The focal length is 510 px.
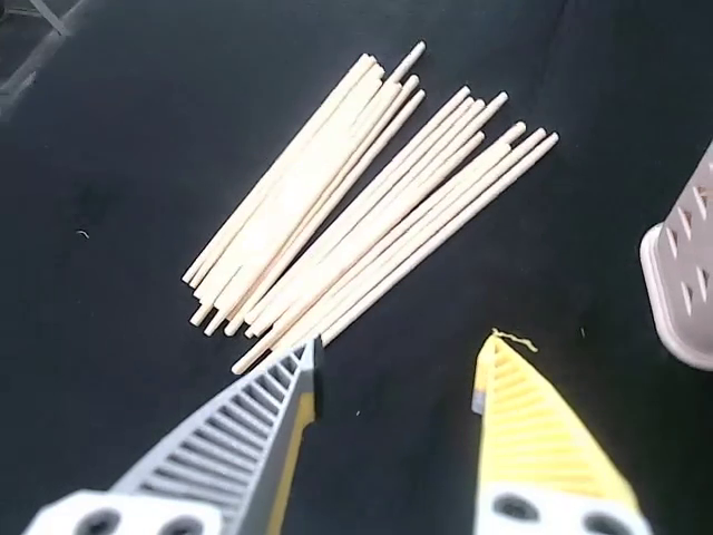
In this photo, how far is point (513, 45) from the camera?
0.928 ft

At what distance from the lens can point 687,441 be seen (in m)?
0.200

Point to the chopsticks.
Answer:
(357, 201)

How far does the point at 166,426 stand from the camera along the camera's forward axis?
25.3 cm

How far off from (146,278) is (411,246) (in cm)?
14.9

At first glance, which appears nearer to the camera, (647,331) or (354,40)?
(647,331)

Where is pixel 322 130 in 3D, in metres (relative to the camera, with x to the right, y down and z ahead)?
(-0.012, -0.073, 0.284)

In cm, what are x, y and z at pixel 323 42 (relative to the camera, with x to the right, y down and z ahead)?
(-1.3, -13.5, 31.3)

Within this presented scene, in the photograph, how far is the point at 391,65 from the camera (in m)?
0.293

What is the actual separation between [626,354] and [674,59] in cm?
15.5

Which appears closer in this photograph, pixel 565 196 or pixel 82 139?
pixel 565 196

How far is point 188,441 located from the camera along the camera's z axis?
0.305 feet

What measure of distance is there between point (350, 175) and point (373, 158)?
17mm

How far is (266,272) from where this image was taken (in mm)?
264

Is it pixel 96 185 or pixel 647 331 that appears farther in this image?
pixel 96 185

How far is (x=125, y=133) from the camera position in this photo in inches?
12.75

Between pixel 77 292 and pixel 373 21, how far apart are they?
0.236 meters

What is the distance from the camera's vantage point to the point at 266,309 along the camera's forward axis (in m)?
0.256
